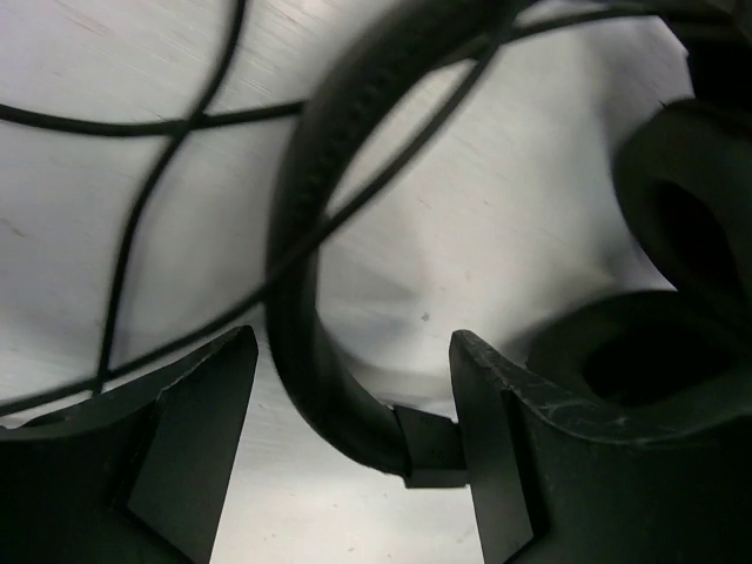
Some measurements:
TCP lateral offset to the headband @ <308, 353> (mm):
left by 12
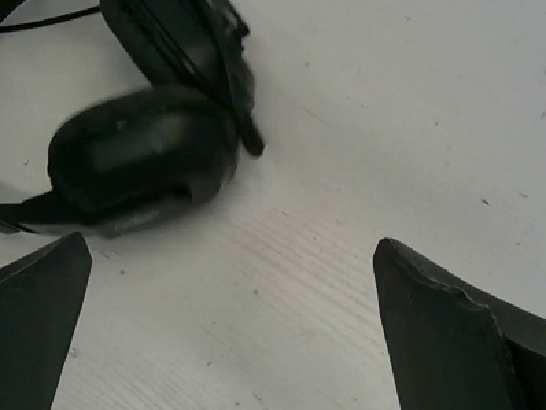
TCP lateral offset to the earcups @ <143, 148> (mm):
left by 40
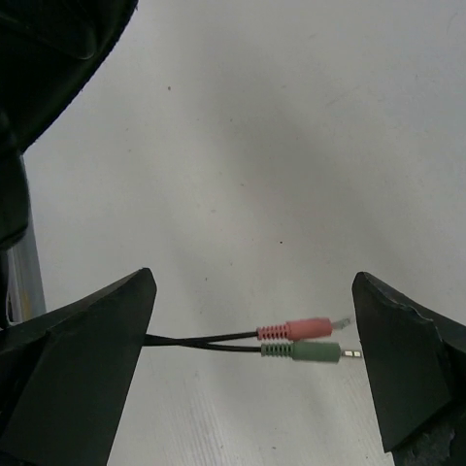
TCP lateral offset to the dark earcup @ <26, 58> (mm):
left by 68
